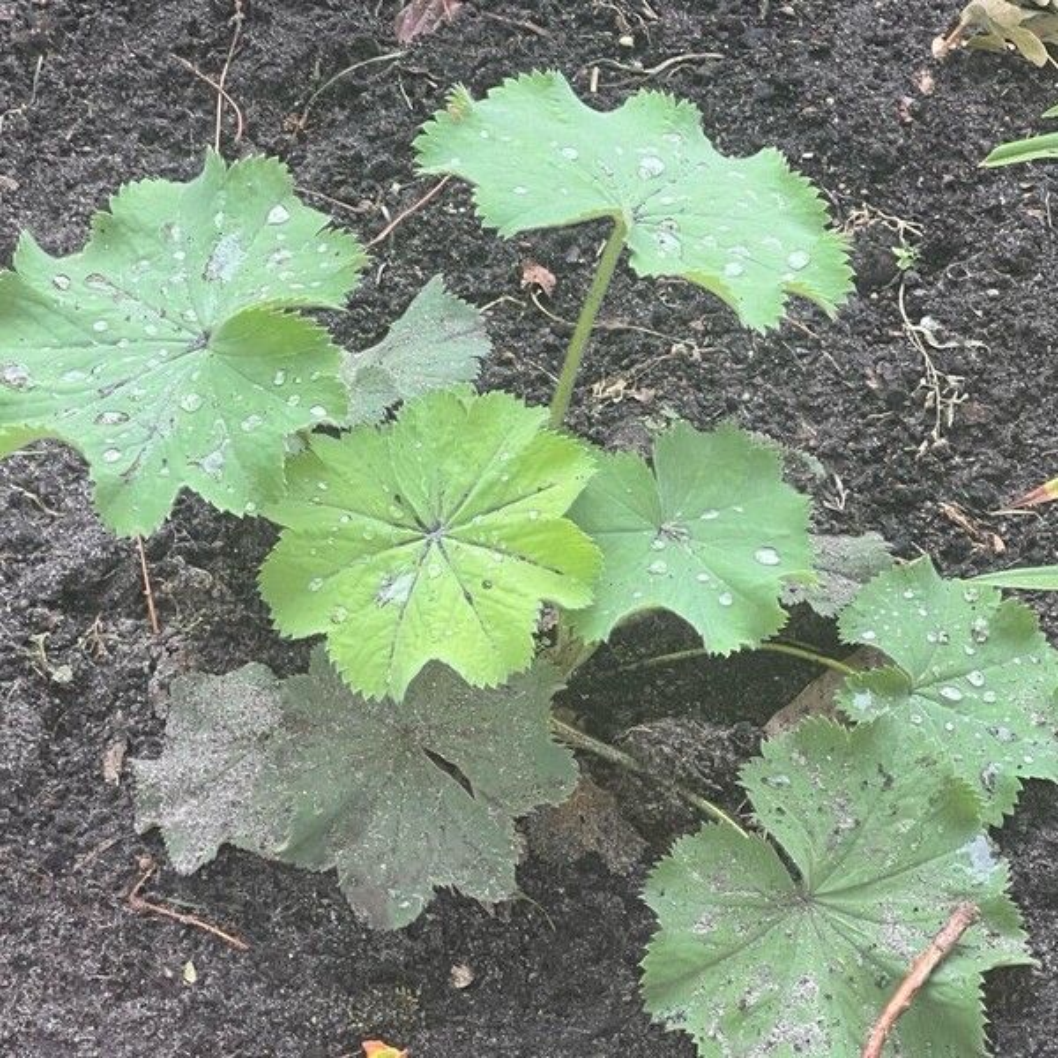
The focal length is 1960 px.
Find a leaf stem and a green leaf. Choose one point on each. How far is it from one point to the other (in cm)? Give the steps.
Leaf stem: pixel (762, 648), depth ~ 56.3 cm
Green leaf: pixel (358, 780), depth ~ 50.0 cm
Difference in the image plane ~ 11.4 cm
Depth difference = 56.3 - 50.0 = 6.3 cm
Straight-line distance = sqrt(difference in the image plane**2 + depth difference**2) = sqrt(11.4**2 + 6.3**2) = 13.0 cm
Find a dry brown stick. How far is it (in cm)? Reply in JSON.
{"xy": [171, 914], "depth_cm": 52.8}
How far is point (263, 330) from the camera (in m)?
0.469
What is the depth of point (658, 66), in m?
0.659
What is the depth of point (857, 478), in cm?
59.8
